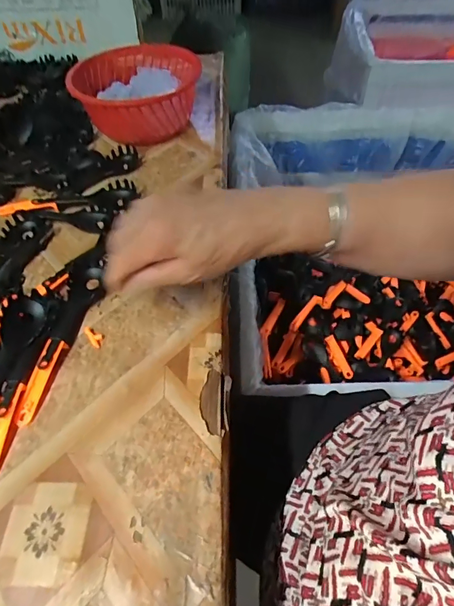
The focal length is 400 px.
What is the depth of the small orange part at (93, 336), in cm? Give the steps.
Endpoints: (83, 332), (102, 343)
Physical size ~ 2.0 cm
Apparent size = sqrt((102 - 83)**2 + (343 - 332)**2) = 22 px
Distance = focal length * physical size / apparent size = 400 * 2.0 / 22 = 36.4 cm
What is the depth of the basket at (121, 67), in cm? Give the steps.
Endpoints: (65, 77), (199, 77)
Physical size ~ 19.5 cm
Apparent size = 199 - 65 = 134 px
Distance = focal length * physical size / apparent size = 400 * 19.5 / 134 = 58.2 cm
